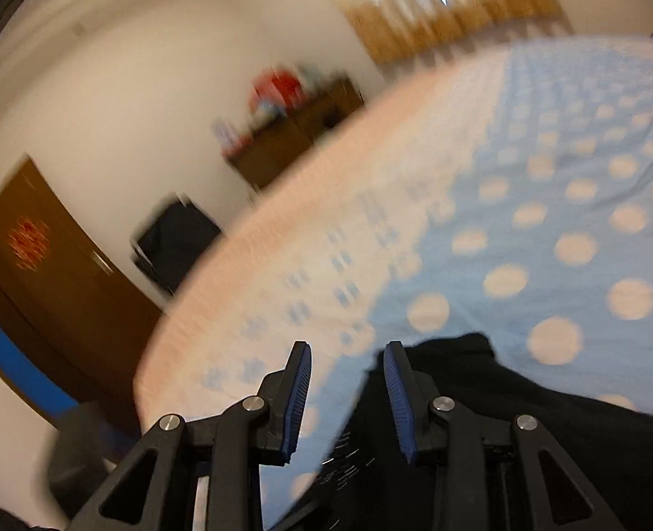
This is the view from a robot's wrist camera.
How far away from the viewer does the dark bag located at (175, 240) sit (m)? ~1.782 m
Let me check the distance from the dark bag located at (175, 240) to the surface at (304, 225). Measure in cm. ~169.3 cm
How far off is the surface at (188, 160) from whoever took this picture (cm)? ~191.7 cm
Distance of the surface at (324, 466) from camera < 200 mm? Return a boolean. true
